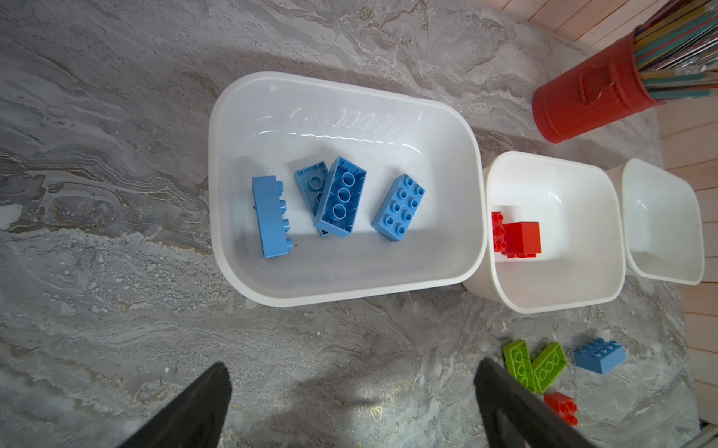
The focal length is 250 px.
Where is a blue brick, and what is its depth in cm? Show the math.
Pixel: (270, 206)
Edges: (265, 176), (279, 255)
Span in the image = √((279 - 265)² + (255 - 176)²) = 80 px
Actual span ≈ 6.3 cm
Depth = focal length × actual span / span in the image = 250 × 6.3 / 80 = 19.7 cm
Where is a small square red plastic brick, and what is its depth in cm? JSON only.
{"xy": [522, 234], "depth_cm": 30.9}
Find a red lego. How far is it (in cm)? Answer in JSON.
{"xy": [499, 232], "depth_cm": 30.8}
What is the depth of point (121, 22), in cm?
21.0
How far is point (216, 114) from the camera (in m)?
0.170
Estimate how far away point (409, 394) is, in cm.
27.2
